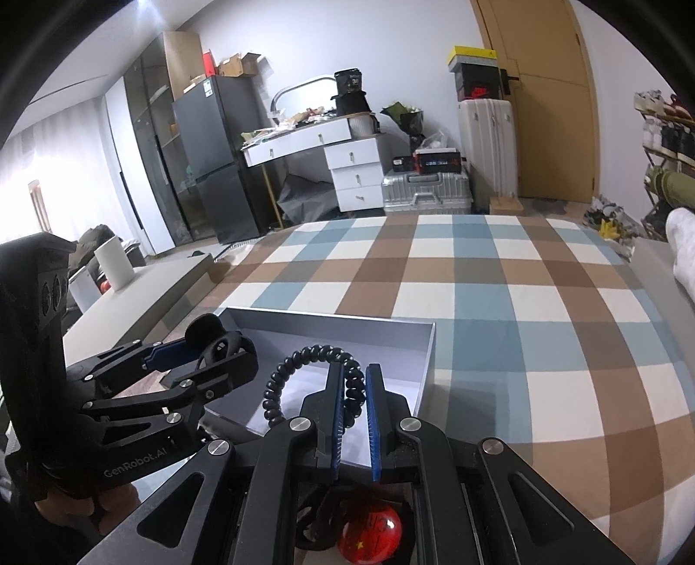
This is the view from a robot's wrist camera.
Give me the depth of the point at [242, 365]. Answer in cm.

about 14.2 cm

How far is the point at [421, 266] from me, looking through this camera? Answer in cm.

about 33.8 cm

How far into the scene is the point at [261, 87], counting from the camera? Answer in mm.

about 1606 mm

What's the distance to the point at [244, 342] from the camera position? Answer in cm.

about 15.8 cm

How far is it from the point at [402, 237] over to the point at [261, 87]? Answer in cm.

about 224.6 cm

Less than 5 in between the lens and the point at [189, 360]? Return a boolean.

false

